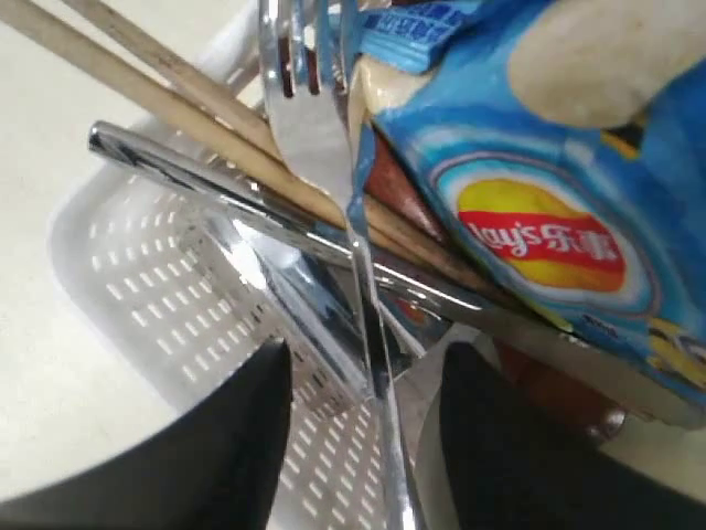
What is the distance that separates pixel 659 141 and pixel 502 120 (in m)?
0.028

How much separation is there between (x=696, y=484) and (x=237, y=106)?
21.0 cm

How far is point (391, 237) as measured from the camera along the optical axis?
14.8cm

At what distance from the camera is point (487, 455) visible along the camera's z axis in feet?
0.281

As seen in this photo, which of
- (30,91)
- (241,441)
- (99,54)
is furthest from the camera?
(30,91)

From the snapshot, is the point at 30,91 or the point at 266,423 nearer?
the point at 266,423

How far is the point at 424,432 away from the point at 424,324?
2.88 inches

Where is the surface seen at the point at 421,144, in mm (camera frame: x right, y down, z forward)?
(16, -22, 123)

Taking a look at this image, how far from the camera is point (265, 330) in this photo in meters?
0.180

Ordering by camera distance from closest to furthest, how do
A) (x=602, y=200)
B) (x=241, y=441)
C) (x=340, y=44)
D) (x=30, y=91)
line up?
1. (x=241, y=441)
2. (x=602, y=200)
3. (x=340, y=44)
4. (x=30, y=91)

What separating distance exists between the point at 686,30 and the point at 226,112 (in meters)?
0.093

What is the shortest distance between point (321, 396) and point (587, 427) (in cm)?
9.7

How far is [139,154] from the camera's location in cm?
12.6

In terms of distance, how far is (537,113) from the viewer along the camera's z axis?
0.090 metres

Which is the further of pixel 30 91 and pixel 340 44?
pixel 30 91

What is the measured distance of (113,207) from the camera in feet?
0.494

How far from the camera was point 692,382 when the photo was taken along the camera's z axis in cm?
12.4

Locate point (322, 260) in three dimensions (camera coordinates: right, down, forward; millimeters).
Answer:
(-8, 5, 154)

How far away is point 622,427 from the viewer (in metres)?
0.207

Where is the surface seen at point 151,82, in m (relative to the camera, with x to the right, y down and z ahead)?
(-0.045, -0.036, 0.122)

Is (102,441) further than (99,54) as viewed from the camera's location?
Yes

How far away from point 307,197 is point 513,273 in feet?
0.192

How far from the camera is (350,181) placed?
0.445ft
